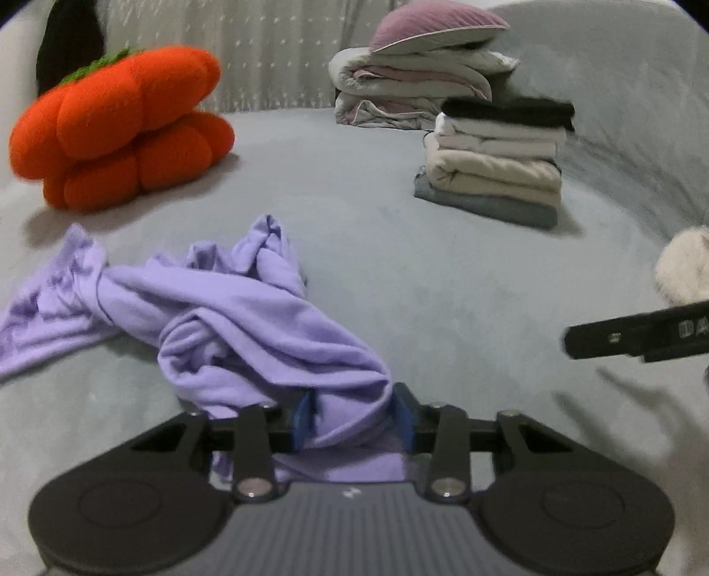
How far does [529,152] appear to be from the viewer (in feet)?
1.14

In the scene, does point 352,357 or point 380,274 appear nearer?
point 352,357

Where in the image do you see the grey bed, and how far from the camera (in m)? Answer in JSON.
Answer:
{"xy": [399, 274], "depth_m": 0.272}

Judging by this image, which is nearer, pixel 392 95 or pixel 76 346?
pixel 76 346

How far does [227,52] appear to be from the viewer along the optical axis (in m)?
1.58

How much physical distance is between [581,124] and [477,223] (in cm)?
63.9

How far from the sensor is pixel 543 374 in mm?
194

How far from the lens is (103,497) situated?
4.6cm

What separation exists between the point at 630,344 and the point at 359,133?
0.84 metres

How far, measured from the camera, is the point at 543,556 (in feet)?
0.12

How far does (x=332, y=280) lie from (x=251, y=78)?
2.25m

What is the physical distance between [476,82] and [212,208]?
94.4 centimetres

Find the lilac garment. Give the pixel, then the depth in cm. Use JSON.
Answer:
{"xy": [230, 319], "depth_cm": 14.7}

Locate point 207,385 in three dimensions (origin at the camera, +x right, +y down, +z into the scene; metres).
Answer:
(-0.066, 0.033, 0.140)

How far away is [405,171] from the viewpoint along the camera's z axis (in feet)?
1.70

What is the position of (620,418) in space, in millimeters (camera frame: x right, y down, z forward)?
(185, 73, 163)

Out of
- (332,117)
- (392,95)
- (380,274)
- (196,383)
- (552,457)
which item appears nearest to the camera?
(552,457)

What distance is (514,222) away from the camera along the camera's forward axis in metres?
0.39

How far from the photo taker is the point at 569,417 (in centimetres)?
16.7
